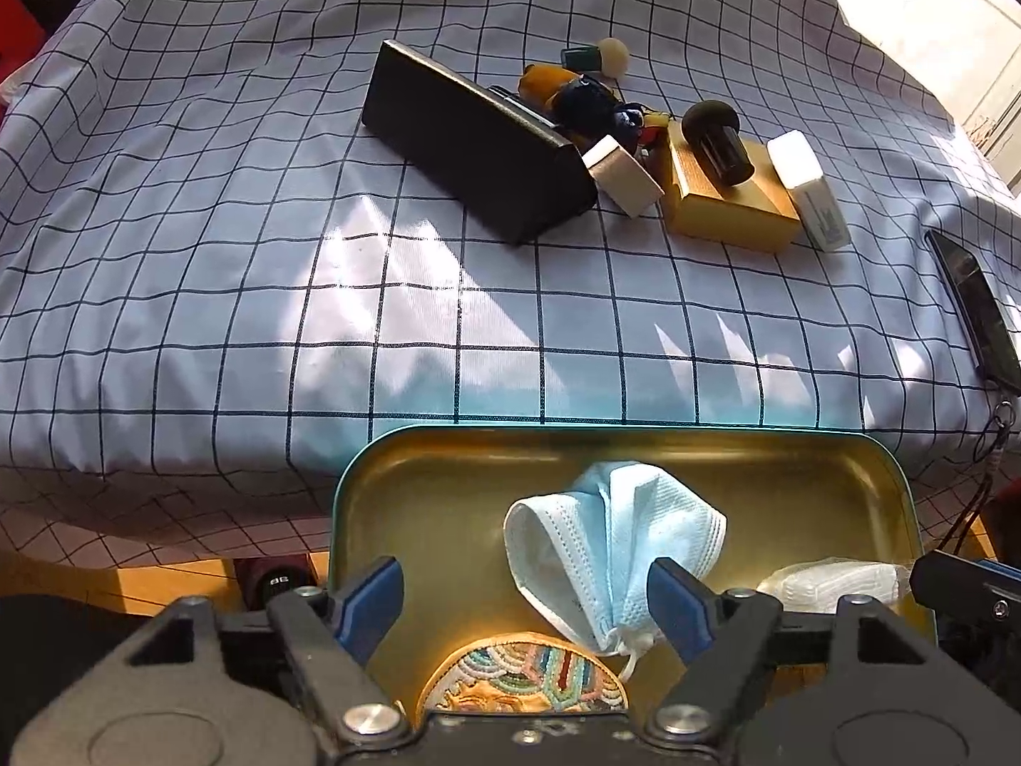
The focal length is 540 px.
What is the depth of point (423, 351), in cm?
24.5
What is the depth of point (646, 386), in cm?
25.7
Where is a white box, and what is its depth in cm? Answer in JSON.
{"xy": [810, 188], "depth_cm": 26.9}
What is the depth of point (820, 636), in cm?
8.5
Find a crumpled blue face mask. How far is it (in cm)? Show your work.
Location: (617, 538)
Edge pixels: (548, 621), (661, 469)
Apparent span = √((661 - 548)² + (621 - 469)²) = 189 px
Real span ≈ 7.9 cm
Depth = focal length · real span / apparent span = 540 · 7.9 / 189 = 22.6 cm
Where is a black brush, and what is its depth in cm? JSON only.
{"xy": [717, 138], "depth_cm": 26.6}
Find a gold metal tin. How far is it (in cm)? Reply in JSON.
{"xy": [446, 481], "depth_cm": 23.6}
